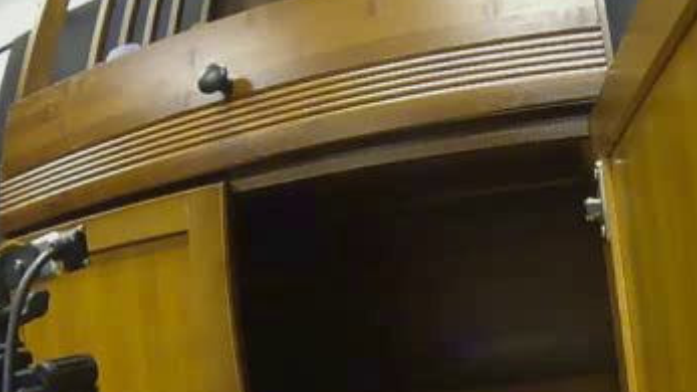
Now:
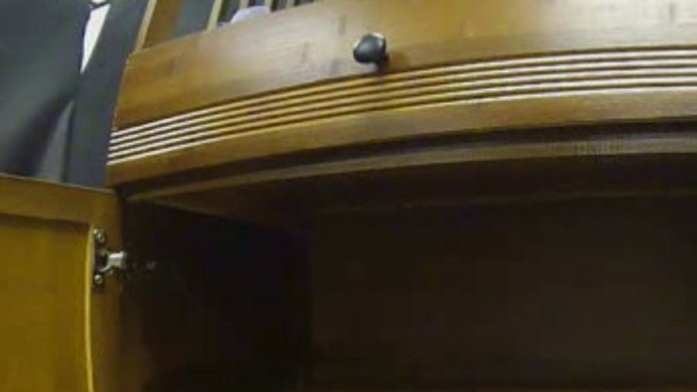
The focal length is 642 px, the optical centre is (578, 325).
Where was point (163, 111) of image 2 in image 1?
[43, 157]
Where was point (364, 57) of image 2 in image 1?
[209, 86]
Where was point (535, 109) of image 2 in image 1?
[368, 118]
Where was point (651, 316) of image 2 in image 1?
[542, 308]
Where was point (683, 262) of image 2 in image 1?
[568, 252]
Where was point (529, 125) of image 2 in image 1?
[363, 135]
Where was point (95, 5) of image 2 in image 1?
out of view
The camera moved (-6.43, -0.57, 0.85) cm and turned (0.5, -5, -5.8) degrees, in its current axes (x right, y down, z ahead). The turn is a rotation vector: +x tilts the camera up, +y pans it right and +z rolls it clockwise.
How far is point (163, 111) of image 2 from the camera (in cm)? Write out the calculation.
Match in image 1: (43, 157)
Lens distortion: too large to triangulate
Estimated depth ≈ 45.8 cm
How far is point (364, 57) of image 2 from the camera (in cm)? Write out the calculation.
Match in image 1: (209, 86)
Lens distortion: too large to triangulate
Estimated depth ≈ 41.9 cm
